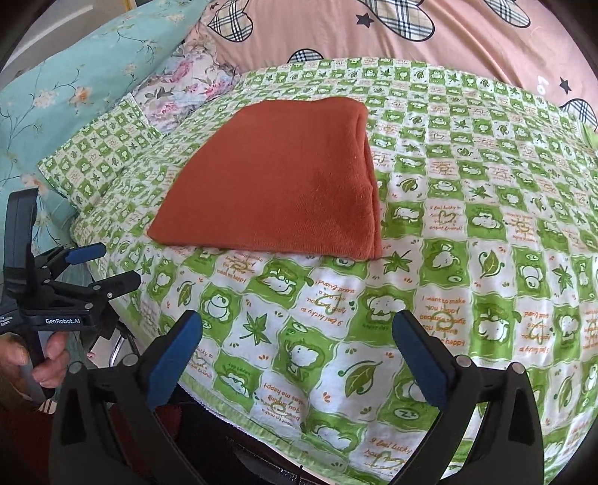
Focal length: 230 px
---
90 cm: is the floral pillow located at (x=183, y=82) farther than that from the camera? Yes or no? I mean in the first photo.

no

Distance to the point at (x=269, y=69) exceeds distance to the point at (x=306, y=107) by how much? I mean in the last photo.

about 22.6 cm

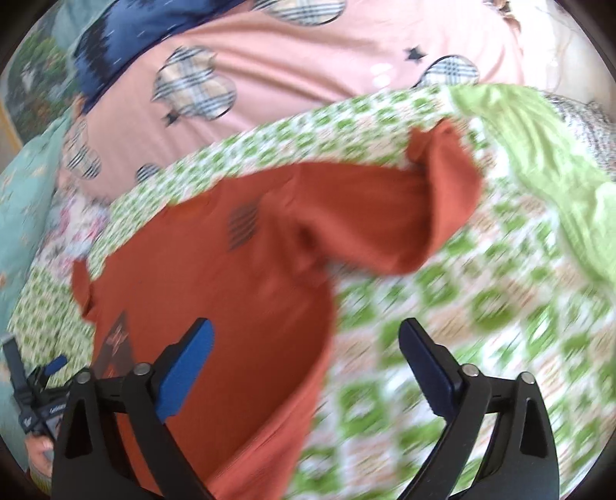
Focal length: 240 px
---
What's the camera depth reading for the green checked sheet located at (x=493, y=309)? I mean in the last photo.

about 16.6 cm

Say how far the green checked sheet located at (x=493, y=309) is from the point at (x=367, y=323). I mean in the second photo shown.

about 12.4 cm

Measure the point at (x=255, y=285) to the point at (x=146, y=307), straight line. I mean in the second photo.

about 21.1 cm

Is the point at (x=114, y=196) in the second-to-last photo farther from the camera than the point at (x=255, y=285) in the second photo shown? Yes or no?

yes

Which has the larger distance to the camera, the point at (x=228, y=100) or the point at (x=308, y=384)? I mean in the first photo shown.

the point at (x=228, y=100)

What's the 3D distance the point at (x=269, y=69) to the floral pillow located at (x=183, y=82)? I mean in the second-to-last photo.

about 27.9 cm

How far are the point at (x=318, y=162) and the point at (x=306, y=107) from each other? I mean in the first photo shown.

about 15.4 cm

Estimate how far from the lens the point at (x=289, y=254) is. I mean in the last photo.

about 27.8 cm

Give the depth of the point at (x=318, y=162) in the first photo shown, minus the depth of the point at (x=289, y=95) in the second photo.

-20.4 cm

